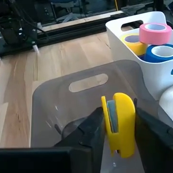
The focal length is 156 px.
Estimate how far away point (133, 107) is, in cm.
9.9
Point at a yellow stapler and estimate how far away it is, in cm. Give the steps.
Pixel: (120, 122)
Endpoints: (116, 92), (126, 157)
Apparent size = √((126 − 116)² + (157 − 92)²) = 66 px
Real size ≈ 4.2 cm
Depth = focal length × real size / apparent size = 156 × 4.2 / 66 = 9.9 cm
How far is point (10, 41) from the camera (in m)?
0.444
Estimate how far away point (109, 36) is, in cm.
33.1
